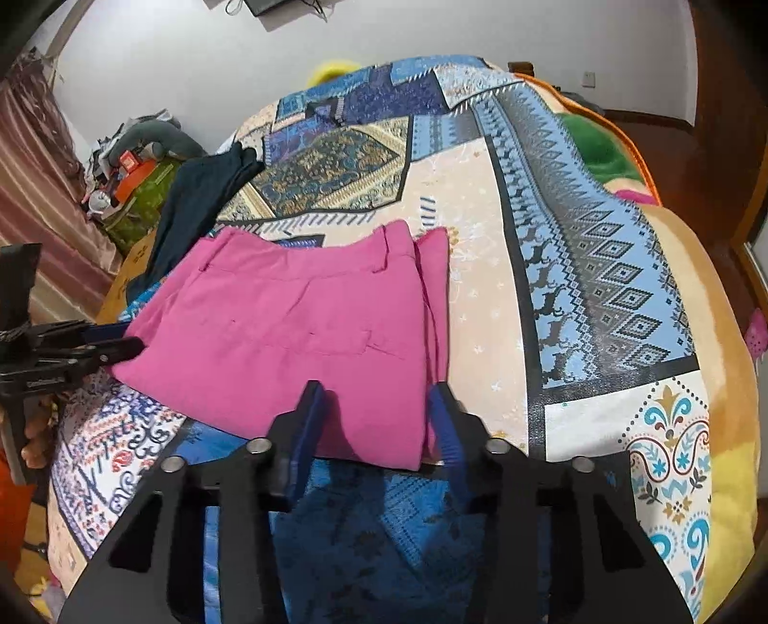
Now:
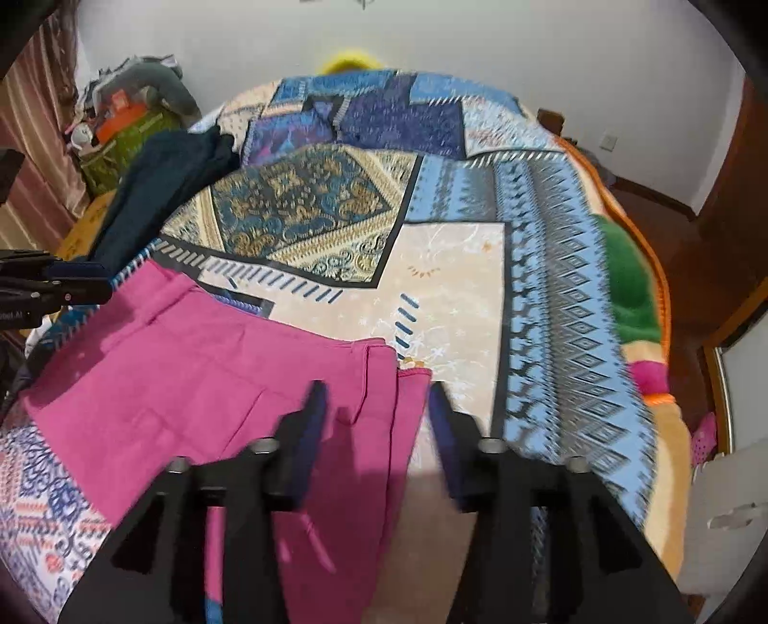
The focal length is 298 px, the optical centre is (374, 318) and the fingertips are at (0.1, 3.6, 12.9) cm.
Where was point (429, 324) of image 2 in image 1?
[446, 208]
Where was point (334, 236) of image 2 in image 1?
[360, 182]
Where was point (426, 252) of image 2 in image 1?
[432, 171]
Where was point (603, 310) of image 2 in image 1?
[580, 169]
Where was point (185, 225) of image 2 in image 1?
[236, 210]
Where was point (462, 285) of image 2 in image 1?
[464, 181]
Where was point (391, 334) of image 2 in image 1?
[418, 222]
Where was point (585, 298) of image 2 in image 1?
[562, 165]
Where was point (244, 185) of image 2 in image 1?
[278, 172]
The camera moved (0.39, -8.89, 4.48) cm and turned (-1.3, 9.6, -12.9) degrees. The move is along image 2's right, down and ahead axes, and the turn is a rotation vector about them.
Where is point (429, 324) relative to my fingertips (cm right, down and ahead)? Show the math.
Match in image 1: (446, 208)
Lens distortion: too large to triangulate
Depth ≈ 19.0 cm
Right of the camera = (x - centre x) × depth / focal length = (429 - 374) × 19.0 / 298 = 3.5 cm
Down from the camera = (y - centre y) × depth / focal length = (324 - 318) × 19.0 / 298 = 0.4 cm
Offset = (right, down, depth) - fingertips = (3.5, 0.4, 19.0) - (0.1, 3.6, 12.9) = (3.4, -3.2, 6.1) cm
Would closing now pinch that exact spot? no
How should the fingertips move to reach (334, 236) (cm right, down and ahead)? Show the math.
Match in image 1: (360, 182)
Lens distortion: too large to triangulate
Depth ≈ 24.8 cm
Right of the camera ≈ -3.4 cm
Down from the camera ≈ -7.1 cm
Offset = (right, down, depth) - fingertips = (-3.4, -7.1, 24.8) - (0.1, 3.6, 12.9) = (-3.5, -10.7, 11.9) cm
Would closing now pinch that exact spot? no
